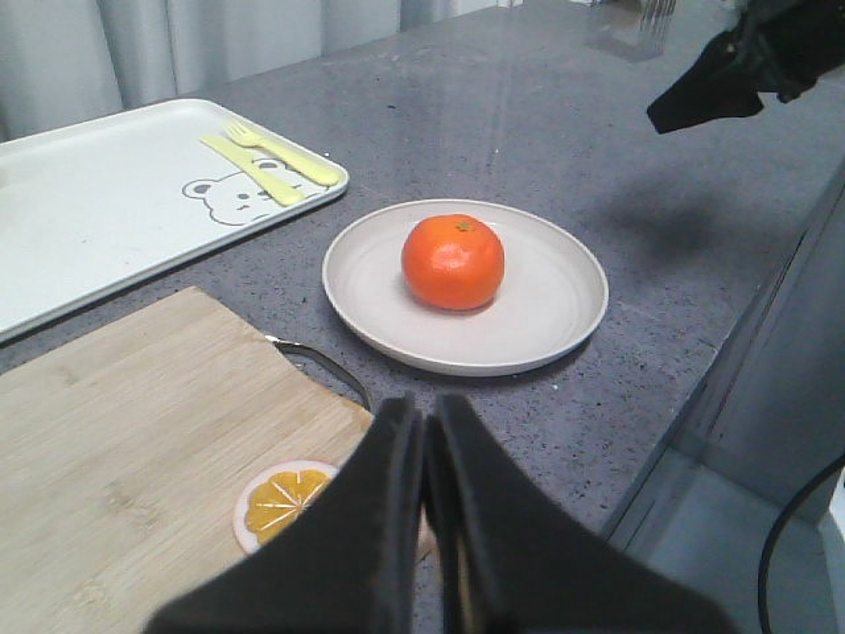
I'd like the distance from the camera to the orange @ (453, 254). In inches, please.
It's 16.8 in away.
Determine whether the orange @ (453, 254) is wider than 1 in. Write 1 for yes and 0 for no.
1
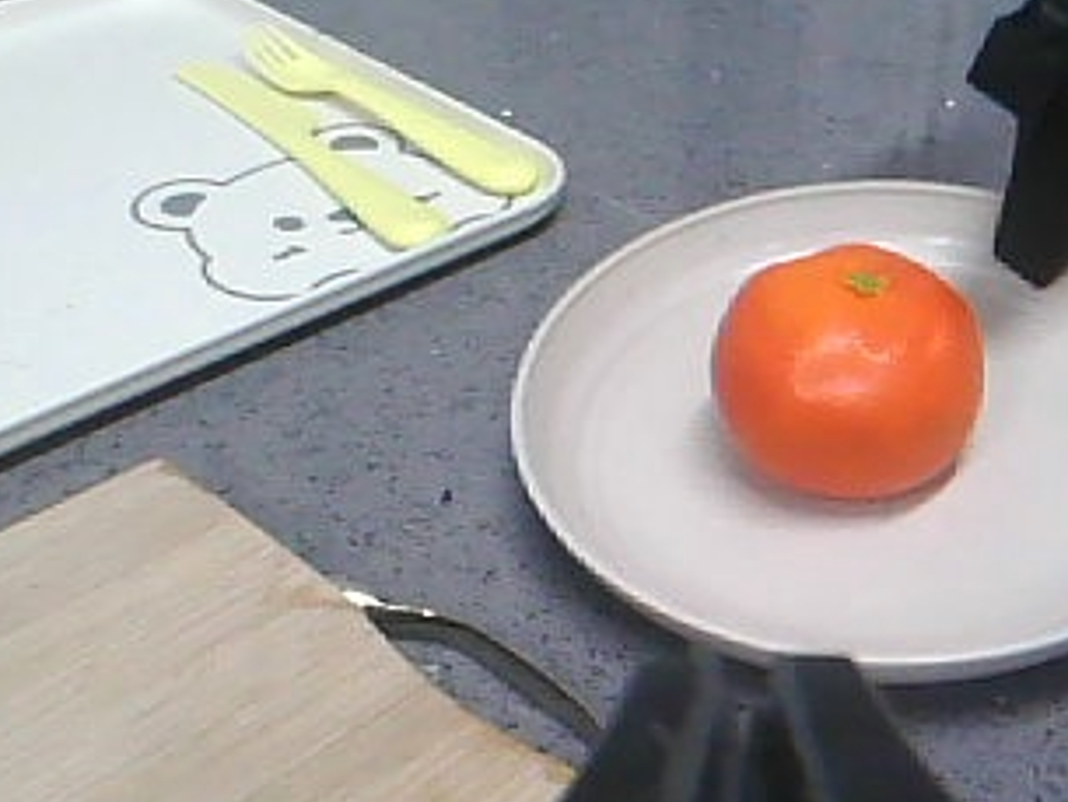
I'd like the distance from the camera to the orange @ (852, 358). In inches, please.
It's 17.0 in away.
